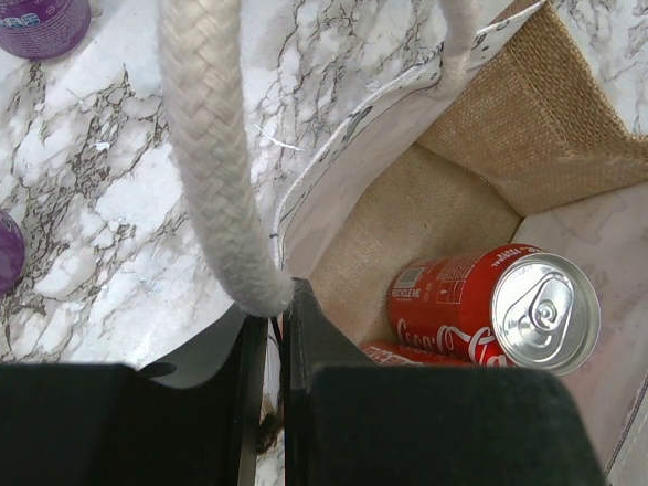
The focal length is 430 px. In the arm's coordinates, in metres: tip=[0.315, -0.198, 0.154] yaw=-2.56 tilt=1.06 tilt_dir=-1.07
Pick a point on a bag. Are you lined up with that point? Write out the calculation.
Bag: at (517, 130)
Where the gripper would land if lowered straight down: (257, 301)
Gap right in the image ≈ 0.123 m
Gap up in the image ≈ 0.080 m
Image right, in the arm's axes = (cos(yaw), sin(yaw)) = (cos(-2.56), sin(-2.56)) = (-0.836, -0.549)
Image up, in the arm's axes = (-sin(yaw), cos(yaw)) = (0.549, -0.836)
Move = gap right × image right + gap up × image up = 0.123 × (-0.836, -0.549) + 0.080 × (0.549, -0.836) = (-0.059, -0.134) m
Target = tip + move = (0.315, -0.198) + (-0.059, -0.134) = (0.256, -0.332) m
Length of the move = √((-0.059)² + (-0.134)²) = 0.146 m
Lined up (within 0.02 m)? 0.146 ≥ 0.02, so no
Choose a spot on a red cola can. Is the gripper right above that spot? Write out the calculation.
Red cola can: at (507, 306)
Where the gripper would land if lowered straight down: (257, 301)
Gap right in the image ≈ 0.102 m
Gap up in the image ≈ -0.006 m
Image right, in the arm's axes = (cos(yaw), sin(yaw)) = (cos(-2.56), sin(-2.56)) = (-0.836, -0.549)
Image up, in the arm's axes = (-sin(yaw), cos(yaw)) = (0.549, -0.836)
Move = gap right × image right + gap up × image up = 0.102 × (-0.836, -0.549) + (-0.006) × (0.549, -0.836) = (-0.089, -0.051) m
Target = tip + move = (0.315, -0.198) + (-0.089, -0.051) = (0.226, -0.249) m
Length of the move = √((-0.089)² + (-0.051)²) = 0.103 m
Lined up (within 0.02 m)? 0.103 ≥ 0.02, so no
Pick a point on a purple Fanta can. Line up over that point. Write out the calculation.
Purple Fanta can: at (31, 8)
Where the gripper would land if lowered straight down: (257, 301)
Gap right in the image ≈ -0.127 m
Gap up in the image ≈ 0.155 m
Image right, in the arm's axes = (cos(yaw), sin(yaw)) = (cos(-2.56), sin(-2.56)) = (-0.836, -0.549)
Image up, in the arm's axes = (-sin(yaw), cos(yaw)) = (0.549, -0.836)
Move = gap right × image right + gap up × image up = -0.127 × (-0.836, -0.549) + 0.155 × (0.549, -0.836) = (0.191, -0.060) m
Target = tip + move = (0.315, -0.198) + (0.191, -0.060) = (0.506, -0.258) m
Length of the move = √(0.191² + (-0.060)²) = 0.200 m
Lined up to begin with (within 0.02 m)? 0.200 ≥ 0.02, so no
